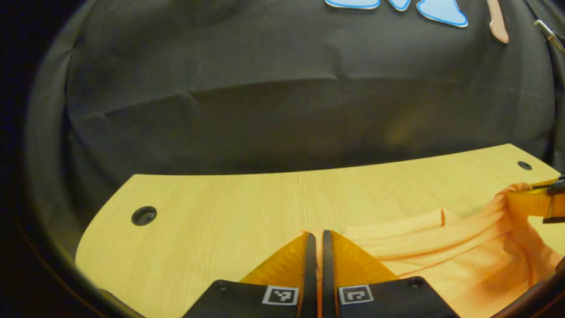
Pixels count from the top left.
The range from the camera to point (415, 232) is 7.2 inches.
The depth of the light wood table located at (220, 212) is 11.1 inches.
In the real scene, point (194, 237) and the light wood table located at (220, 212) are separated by 2.5 inches, point to point.
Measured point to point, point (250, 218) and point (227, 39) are 14.7 inches apart.
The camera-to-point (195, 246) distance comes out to 8.8 inches.
